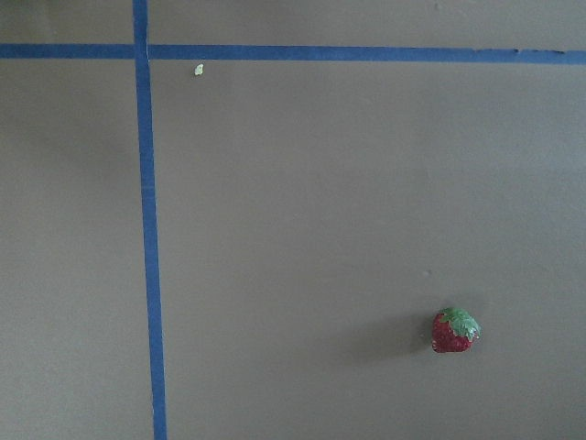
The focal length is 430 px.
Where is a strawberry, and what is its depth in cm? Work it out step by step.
Position in the image: (454, 332)
Edges: (432, 330), (480, 330)
Size in pixels = 480 - 432 = 48 px
Physical size: about 3.3 cm
Depth = focal length * physical size / size in pixels = 430 * 3.3 / 48 = 29.6 cm
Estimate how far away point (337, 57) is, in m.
0.297
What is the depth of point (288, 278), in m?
0.316
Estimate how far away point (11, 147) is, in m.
0.291
